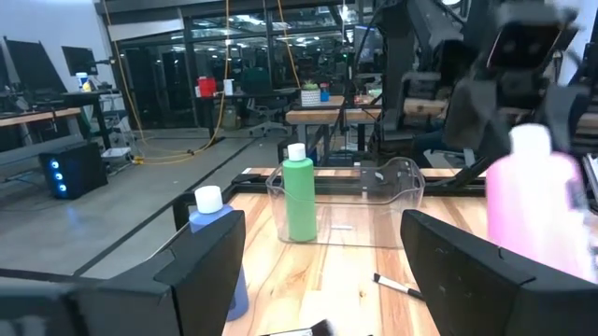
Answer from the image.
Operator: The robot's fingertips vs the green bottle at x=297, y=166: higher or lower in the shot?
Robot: In the shot, the robot's fingertips appear lower than the green bottle at x=297, y=166.
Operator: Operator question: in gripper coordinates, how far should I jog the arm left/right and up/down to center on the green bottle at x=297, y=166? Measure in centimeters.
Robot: The sideways and vertical offset from the gripper's axis to the green bottle at x=297, y=166 is 1.7 cm left and 9.7 cm down.
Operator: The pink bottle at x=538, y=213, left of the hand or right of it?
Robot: To grasp the pink bottle at x=538, y=213, the jaws have to slide right.
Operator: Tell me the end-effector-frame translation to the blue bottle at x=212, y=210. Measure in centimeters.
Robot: Measured from the fingertips in the tool frame, the blue bottle at x=212, y=210 lies 10.6 cm left, 9.6 cm down and 19.5 cm forward.
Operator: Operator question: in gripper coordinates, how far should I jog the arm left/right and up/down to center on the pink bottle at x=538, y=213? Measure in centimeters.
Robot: The sideways and vertical offset from the gripper's axis to the pink bottle at x=538, y=213 is 12.8 cm right and 2.7 cm down.
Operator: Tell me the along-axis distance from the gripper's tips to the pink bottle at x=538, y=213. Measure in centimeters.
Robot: Measured along the approach axis, the fingertips are short of the pink bottle at x=538, y=213 by 5.9 cm.
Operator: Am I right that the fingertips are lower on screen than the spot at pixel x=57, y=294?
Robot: No.
